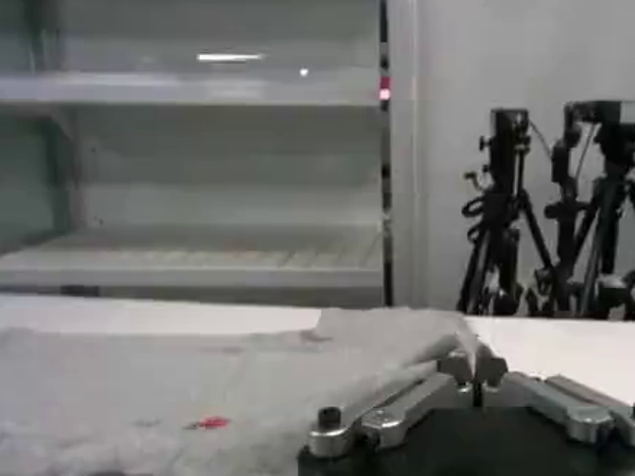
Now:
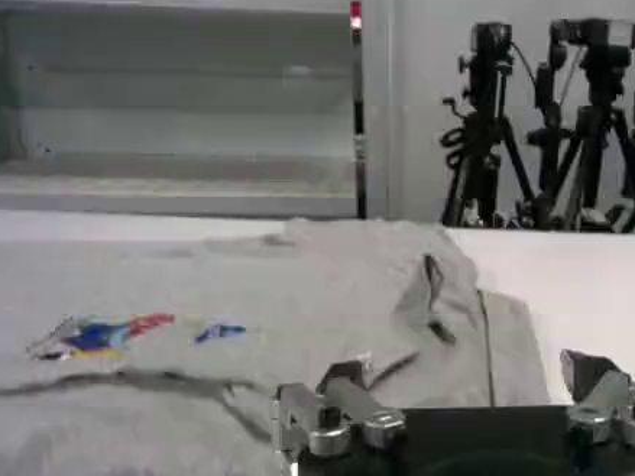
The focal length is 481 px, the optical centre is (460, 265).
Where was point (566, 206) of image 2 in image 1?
[584, 273]
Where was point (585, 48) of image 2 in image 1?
[598, 125]
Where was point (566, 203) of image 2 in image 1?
[583, 271]
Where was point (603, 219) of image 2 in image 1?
[622, 283]
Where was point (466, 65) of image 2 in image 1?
[486, 144]
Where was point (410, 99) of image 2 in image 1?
[433, 168]
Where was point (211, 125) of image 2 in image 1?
[249, 197]
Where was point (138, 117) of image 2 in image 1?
[183, 192]
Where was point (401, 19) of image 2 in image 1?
[425, 96]
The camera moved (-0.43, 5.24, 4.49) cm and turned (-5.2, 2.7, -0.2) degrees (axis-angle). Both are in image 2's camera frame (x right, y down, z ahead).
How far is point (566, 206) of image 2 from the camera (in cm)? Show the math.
In image 1: (584, 273)
Lens distortion: small
Without the rotation = (584, 273) rotated by (5.2, -2.7, 0.2) degrees = (560, 230)
Parallax in y = 230 - 206 = 24 px
Pixels from centre = 230 - 265 = -35 px
Depth = (focal length · move down - pixels from centre · move ahead) / parallax = (481 · 5.24 - (-35) · 4.49) / 24 = (2520.44 - (-157.15)) / 24 = 2677.59 / 24 = 111.6 cm
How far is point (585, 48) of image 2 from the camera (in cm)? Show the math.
In image 1: (598, 125)
Lens distortion: small
Without the rotation = (598, 125) rotated by (5.2, -2.7, 0.2) degrees = (578, 79)
Parallax in y = 79 - 48 = 31 px
Pixels from centre = 79 - 265 = -186 px
Depth = (focal length · move down - pixels from centre · move ahead) / parallax = (481 · 5.24 - (-186) · 4.49) / 31 = (2520.44 - (-835.14)) / 31 = 3355.58 / 31 = 108.2 cm
